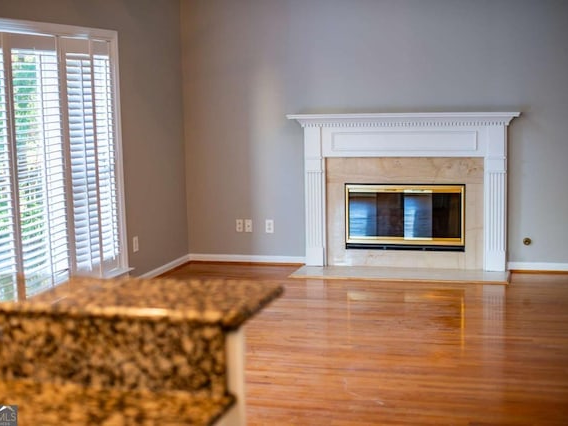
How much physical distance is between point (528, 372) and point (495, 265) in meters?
2.31

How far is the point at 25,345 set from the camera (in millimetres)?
1719

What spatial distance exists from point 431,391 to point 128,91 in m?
3.30

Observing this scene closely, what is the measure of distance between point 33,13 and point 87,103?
0.75 metres

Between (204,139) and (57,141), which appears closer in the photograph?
(57,141)

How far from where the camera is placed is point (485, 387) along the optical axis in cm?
393

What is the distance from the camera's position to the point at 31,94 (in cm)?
476

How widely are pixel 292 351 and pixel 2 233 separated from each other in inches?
70.2

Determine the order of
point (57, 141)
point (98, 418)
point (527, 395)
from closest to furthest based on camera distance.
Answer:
1. point (98, 418)
2. point (527, 395)
3. point (57, 141)

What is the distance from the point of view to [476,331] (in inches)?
192

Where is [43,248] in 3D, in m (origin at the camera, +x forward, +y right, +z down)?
(4.91, -1.49, 0.22)

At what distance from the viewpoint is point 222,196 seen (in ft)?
23.0

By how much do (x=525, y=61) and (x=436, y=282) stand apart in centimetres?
187

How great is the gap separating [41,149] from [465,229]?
11.1 feet

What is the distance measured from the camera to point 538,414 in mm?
3589

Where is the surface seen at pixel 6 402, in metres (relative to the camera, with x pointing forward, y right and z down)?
(1.63, -0.57, 0.39)

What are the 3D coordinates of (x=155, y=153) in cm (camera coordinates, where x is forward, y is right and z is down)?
(643, -104, -48)

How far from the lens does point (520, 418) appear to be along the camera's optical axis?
3553 mm

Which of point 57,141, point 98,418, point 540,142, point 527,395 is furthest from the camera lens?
point 540,142

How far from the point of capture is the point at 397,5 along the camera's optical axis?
642 cm

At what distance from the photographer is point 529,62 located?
6.24 m

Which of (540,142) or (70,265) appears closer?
(70,265)
